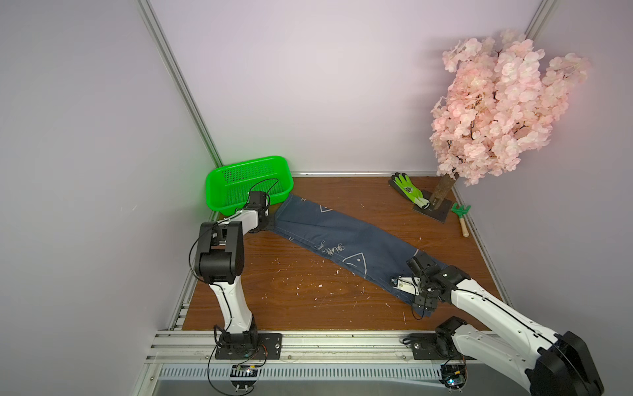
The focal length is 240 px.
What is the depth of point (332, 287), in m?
0.872
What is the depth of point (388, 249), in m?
0.935
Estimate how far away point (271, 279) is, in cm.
89.0
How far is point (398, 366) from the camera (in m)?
0.719
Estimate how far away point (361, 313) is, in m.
0.816
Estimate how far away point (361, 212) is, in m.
1.090
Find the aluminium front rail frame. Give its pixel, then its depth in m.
(305, 354), 0.743 m
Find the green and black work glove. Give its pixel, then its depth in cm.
(415, 196), 111.8 cm
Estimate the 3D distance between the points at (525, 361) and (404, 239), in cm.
54.2
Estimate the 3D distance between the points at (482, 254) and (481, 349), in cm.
51.1
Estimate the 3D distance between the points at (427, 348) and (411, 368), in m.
0.077
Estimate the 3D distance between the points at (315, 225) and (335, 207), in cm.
13.2
